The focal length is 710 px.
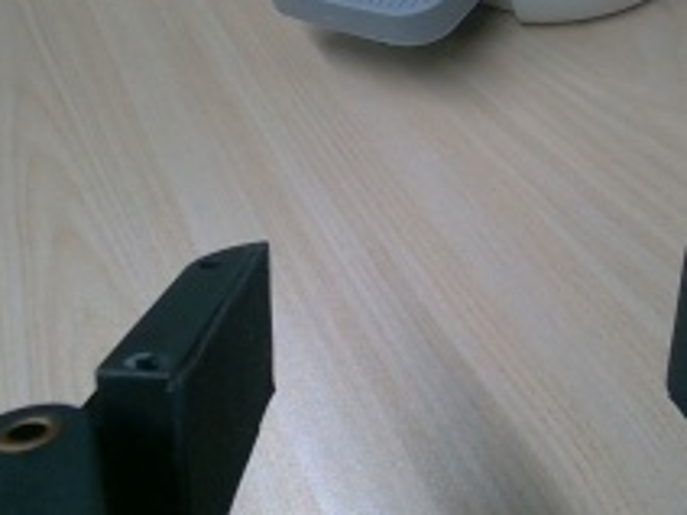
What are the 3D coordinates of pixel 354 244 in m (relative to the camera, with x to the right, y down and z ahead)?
(0.003, -0.003, 0.185)

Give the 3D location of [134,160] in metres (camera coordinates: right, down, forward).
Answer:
(-0.066, -0.031, 0.232)

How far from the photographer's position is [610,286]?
0.508 feet

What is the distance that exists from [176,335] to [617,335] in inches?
4.12

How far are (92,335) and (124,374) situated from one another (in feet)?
0.445

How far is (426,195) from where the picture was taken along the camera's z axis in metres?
0.185

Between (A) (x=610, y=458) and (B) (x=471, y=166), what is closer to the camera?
(A) (x=610, y=458)

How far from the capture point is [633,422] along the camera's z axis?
138 mm

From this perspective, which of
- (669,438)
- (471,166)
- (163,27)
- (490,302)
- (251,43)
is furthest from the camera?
(163,27)

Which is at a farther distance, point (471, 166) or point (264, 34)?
point (264, 34)

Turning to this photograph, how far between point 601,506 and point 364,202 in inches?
3.79

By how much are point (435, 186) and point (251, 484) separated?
3.41 inches

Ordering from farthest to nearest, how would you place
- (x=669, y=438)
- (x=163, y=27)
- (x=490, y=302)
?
1. (x=163, y=27)
2. (x=490, y=302)
3. (x=669, y=438)

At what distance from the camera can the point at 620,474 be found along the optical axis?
0.440 ft

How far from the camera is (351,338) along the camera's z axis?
171mm

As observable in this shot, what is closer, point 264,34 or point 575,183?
point 575,183

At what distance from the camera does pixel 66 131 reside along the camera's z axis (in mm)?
252

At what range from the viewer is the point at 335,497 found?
15.2cm

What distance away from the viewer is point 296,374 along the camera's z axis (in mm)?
171

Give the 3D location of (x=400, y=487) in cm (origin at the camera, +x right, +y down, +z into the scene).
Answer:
(1.2, 4.8, 14.8)

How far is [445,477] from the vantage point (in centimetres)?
14.6

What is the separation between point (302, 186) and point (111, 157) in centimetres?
7.4

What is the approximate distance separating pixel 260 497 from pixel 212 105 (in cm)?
13.0
